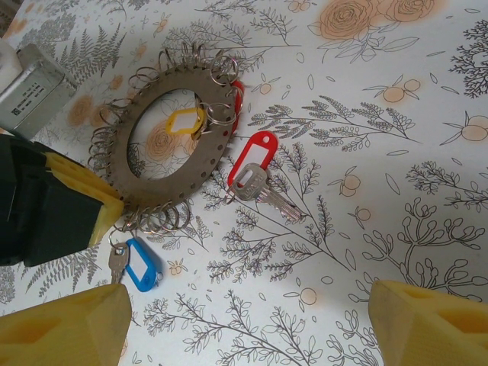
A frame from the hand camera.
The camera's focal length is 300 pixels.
1. If the blue key near (141, 268) and the wallpaper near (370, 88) traded places, would the wallpaper then be on the right or left of the blue key near (141, 268) in the photo?
left
2. Looking at this photo directly, which side of the picture is the wallpaper on, right or left?
right
3. After the wrist spins the camera 180 degrees about its viewing axis, where does the blue key near (141, 268) appear, left or right?
right
